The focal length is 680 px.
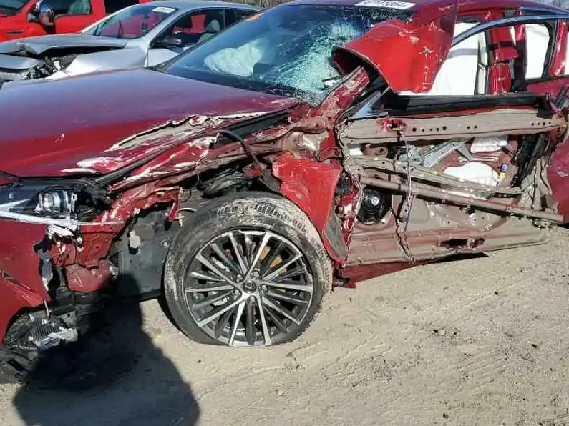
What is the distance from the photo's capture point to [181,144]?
315 centimetres

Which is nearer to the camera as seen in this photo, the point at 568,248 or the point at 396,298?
the point at 396,298

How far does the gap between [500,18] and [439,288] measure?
5.75ft

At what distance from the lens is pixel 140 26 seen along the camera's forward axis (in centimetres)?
881

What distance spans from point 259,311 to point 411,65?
1.52m

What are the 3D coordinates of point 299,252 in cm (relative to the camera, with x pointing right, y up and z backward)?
(8, -20, -340)

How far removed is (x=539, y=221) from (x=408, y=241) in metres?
1.05

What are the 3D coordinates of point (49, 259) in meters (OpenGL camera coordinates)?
(-1.02, -0.20, -2.96)

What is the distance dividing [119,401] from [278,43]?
2.41 m

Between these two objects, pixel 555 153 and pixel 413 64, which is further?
pixel 555 153

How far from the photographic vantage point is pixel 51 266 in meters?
2.98

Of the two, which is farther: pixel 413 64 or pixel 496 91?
pixel 496 91

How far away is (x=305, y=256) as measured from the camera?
3.41 metres

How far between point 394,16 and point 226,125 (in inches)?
57.1

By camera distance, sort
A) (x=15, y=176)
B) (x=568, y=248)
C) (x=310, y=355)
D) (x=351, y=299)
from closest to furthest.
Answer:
1. (x=15, y=176)
2. (x=310, y=355)
3. (x=351, y=299)
4. (x=568, y=248)

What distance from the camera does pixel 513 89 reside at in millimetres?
4406

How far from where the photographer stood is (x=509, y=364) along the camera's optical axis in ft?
11.4

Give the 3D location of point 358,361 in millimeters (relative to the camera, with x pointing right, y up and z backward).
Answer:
(371, -746, -3461)

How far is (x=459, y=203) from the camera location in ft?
13.4

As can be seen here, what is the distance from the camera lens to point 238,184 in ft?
11.4

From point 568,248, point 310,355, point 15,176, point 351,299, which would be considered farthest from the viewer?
point 568,248

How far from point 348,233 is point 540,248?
2100 millimetres

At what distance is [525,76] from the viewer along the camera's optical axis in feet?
14.8
